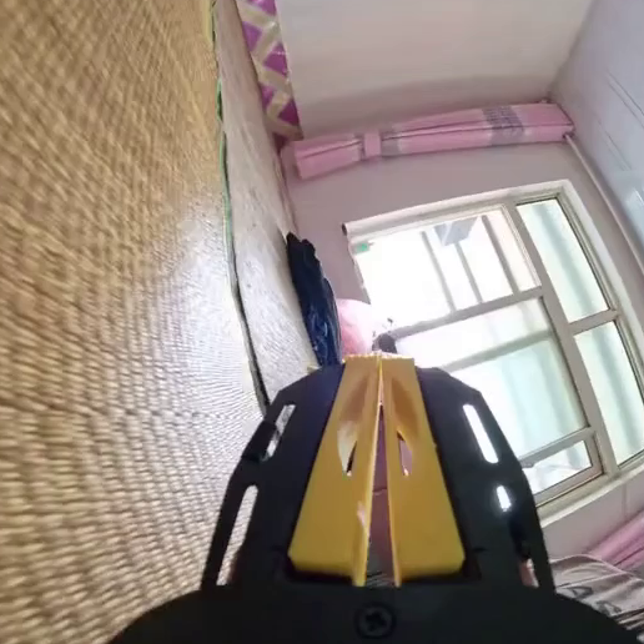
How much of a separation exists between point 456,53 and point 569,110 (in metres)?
1.314

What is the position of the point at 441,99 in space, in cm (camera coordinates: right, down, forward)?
(96.8, -200.2, 266.5)

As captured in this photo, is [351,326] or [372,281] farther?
[372,281]

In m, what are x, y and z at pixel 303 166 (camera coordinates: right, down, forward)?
(-0.175, -1.246, 2.716)

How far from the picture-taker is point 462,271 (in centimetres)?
270.4

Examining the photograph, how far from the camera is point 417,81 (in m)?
2.477

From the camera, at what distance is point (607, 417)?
7.221ft

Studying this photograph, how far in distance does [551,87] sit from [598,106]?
2.089 feet

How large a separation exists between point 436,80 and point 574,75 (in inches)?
52.15

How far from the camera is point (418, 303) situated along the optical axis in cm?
264.1

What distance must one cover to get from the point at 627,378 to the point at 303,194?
3.192 metres

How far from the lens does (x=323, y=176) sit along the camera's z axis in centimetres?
280.2

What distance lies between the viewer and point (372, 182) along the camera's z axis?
2747mm

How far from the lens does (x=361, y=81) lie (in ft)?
7.972

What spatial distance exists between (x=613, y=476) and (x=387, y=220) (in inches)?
110.07

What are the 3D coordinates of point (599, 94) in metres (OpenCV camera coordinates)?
(2.230, -2.038, 2.018)

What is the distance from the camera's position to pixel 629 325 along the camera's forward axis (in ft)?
7.454

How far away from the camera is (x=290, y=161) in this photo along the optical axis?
110.59 inches

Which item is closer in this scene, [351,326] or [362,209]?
[351,326]

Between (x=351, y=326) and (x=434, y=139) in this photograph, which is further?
(x=434, y=139)

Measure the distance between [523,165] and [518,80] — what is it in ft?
2.752
